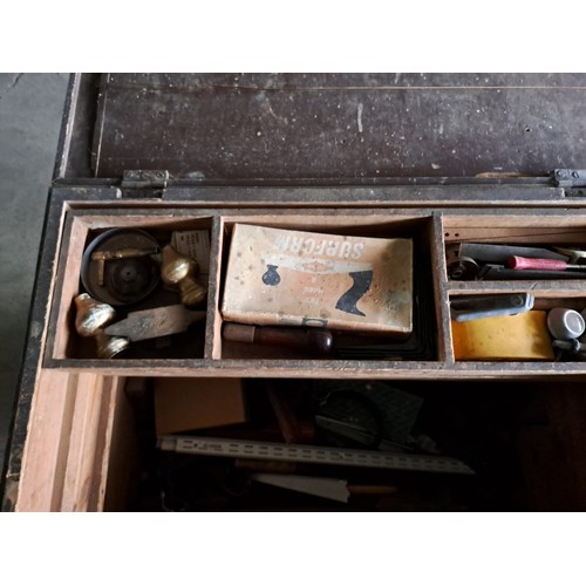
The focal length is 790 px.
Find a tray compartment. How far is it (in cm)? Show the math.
Position in the image: (362, 339)
Edges: (219, 292), (433, 280)
Apparent span = sqrt((433 - 219)^2 + (292 - 280)^2) = 214 px
Actual span ≈ 17.3 cm
Depth = focal length * actual span / apparent span = 790 * 17.3 / 214 = 63.9 cm
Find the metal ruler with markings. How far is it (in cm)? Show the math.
Position in the image: (312, 455)
Edges: (159, 443), (474, 471)
Apparent span = sqrt((474 - 159)^2 + (471 - 443)^2) = 316 px
Actual span ≈ 32.1 cm
Depth = focal length * actual span / apparent span = 790 * 32.1 / 316 = 80.2 cm
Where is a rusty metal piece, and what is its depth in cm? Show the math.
Position in the image: (155, 322)
Edges: (106, 332), (204, 314)
Apparent span = sqrt((204 - 106)^2 + (332 - 314)^2) = 100 px
Actual span ≈ 7.9 cm
Depth = focal length * actual span / apparent span = 790 * 7.9 / 100 = 62.4 cm
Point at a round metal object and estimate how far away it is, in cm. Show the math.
Position in the image: (120, 270)
Edges: (92, 295), (151, 237)
Apparent span = sqrt((151 - 92)^2 + (295 - 237)^2) = 83 px
Actual span ≈ 6.9 cm
Depth = focal length * actual span / apparent span = 790 * 6.9 / 83 = 65.7 cm
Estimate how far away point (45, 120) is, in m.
1.048
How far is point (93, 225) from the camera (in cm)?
64.7
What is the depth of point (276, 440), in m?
0.820
